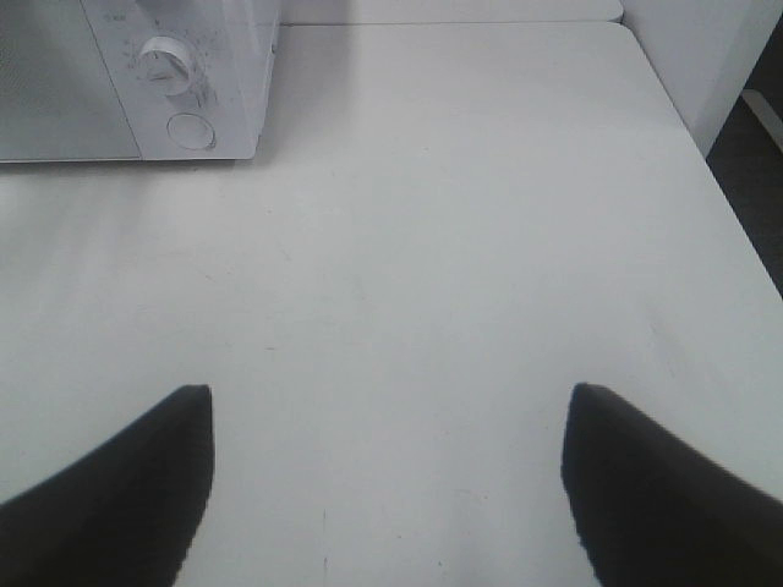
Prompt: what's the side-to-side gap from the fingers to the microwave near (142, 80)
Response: Should be 174 mm to the left.

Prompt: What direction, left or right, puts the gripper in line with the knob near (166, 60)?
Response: The knob near (166, 60)? left.

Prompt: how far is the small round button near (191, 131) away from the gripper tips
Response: Approximately 425 mm.

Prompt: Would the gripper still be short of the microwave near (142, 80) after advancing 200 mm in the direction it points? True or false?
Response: True

